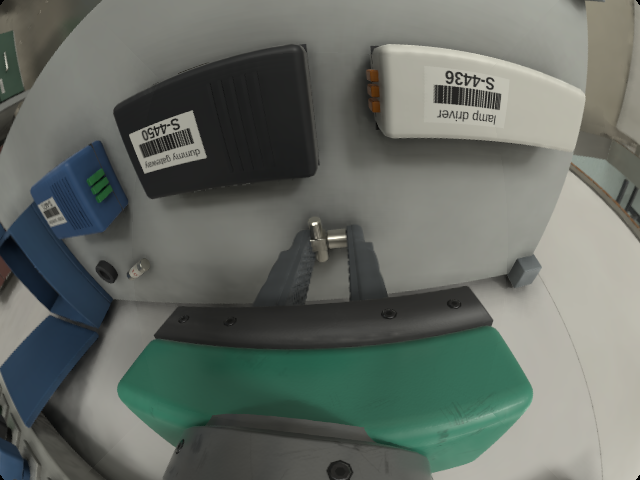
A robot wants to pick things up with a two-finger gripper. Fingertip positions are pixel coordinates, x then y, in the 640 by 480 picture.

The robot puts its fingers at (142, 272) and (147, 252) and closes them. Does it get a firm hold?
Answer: No

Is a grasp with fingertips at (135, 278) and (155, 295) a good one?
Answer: No

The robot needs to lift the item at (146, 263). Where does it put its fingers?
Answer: [[128, 257], [148, 275]]

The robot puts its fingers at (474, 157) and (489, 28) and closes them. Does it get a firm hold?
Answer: Yes

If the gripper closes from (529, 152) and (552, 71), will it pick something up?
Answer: No

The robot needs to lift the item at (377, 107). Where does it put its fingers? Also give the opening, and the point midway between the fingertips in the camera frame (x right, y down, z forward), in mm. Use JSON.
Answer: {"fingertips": [[480, 146], [488, 41]], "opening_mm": 70, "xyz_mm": [101, -87, 101]}

